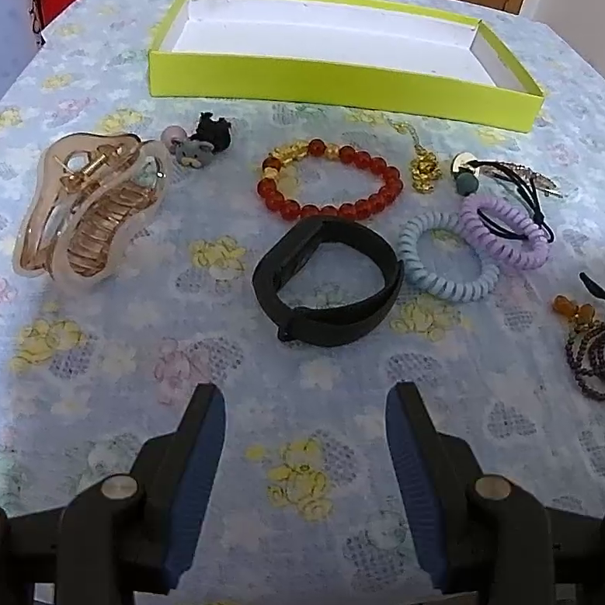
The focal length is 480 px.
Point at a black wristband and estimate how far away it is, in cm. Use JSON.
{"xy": [338, 325], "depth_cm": 17.9}
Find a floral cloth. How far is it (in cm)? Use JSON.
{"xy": [9, 391], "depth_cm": 15.6}
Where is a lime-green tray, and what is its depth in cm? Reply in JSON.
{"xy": [221, 41], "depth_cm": 35.6}
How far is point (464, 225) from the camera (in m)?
0.231
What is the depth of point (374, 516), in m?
0.144
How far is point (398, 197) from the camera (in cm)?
25.3
